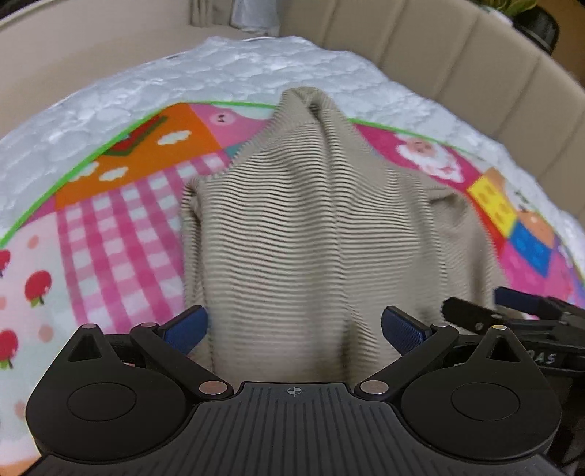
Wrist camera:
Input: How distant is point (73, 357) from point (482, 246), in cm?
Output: roughly 34.6 centimeters
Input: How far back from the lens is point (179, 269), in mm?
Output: It's 197 millimeters away.
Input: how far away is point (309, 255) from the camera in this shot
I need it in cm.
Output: About 18.9 centimeters.
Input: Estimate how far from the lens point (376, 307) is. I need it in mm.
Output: Looks like 196 millimeters.
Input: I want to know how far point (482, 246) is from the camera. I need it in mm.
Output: I'd say 255 millimeters.
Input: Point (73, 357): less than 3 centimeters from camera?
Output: No
